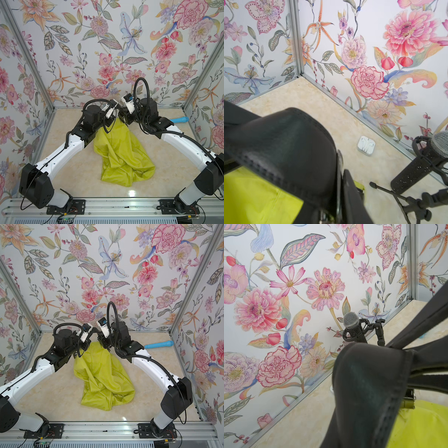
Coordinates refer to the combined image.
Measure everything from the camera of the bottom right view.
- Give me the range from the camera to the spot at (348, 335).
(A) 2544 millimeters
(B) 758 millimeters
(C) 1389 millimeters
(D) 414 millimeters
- D
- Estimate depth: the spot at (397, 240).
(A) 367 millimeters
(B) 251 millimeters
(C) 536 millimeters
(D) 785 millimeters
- C
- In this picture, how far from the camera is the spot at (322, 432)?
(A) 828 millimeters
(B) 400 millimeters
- B
